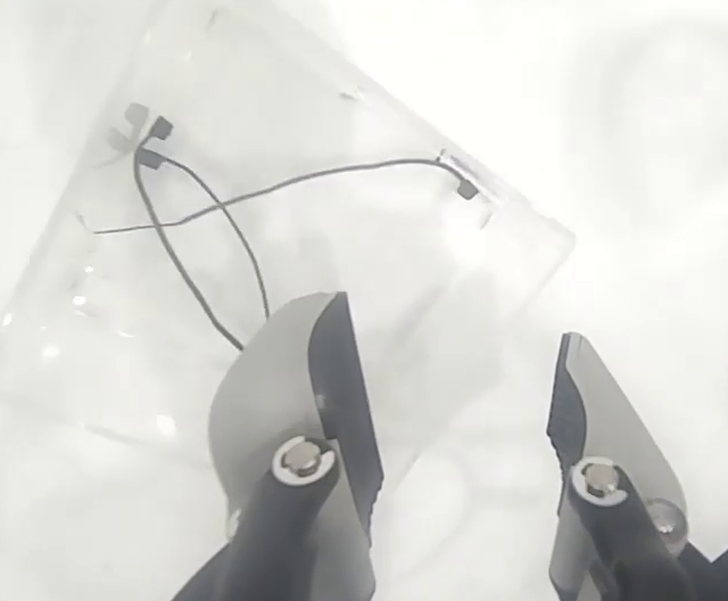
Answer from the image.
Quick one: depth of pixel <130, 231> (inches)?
roughly 6.2 in
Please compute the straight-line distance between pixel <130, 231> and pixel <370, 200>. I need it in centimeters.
roughly 6.4 cm
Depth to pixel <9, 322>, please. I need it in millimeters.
roughly 160 mm
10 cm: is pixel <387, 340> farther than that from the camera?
yes
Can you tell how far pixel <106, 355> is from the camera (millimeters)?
roughly 167 mm
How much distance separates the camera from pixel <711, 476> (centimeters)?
roughly 22.1 cm
